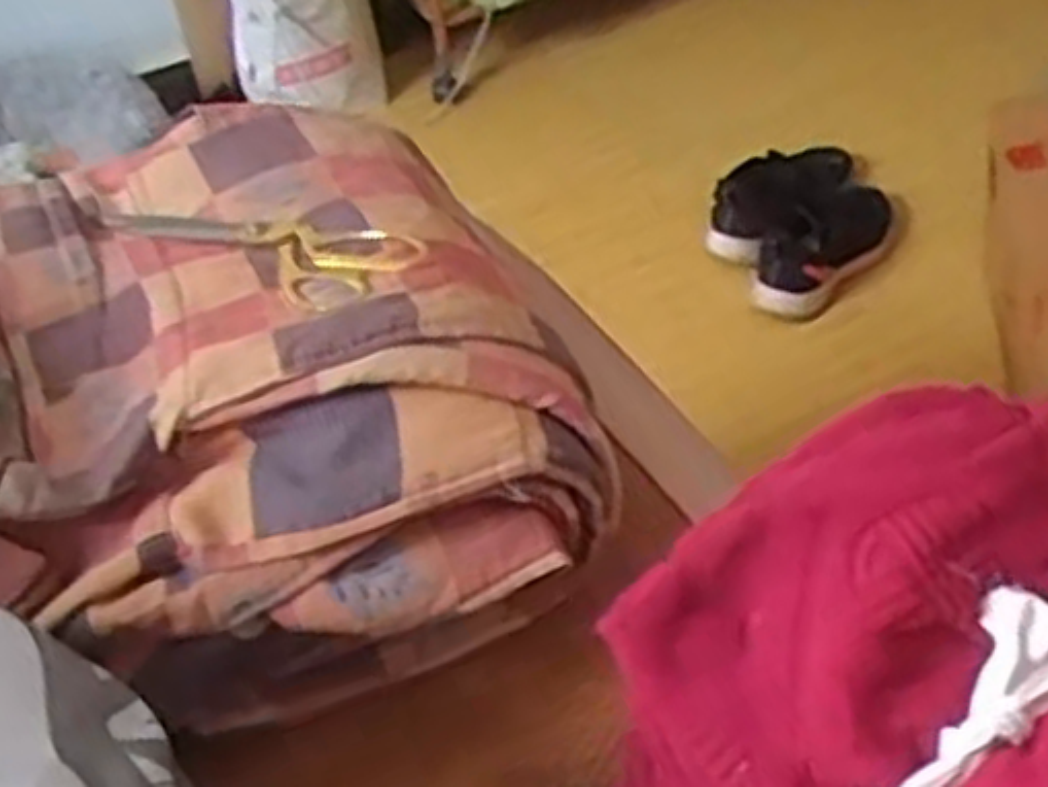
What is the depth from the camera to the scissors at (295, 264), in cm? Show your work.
Edge pixels: (94, 215), (427, 251)
Actual size across the view ≈ 19.7 cm
Size in the image = √((427 - 94)² + (251 - 215)²) = 335 px
Focal length ≈ 1400 px
Depth = focal length × actual size / size in the image = 1400 × 19.7 / 335 = 82.3 cm
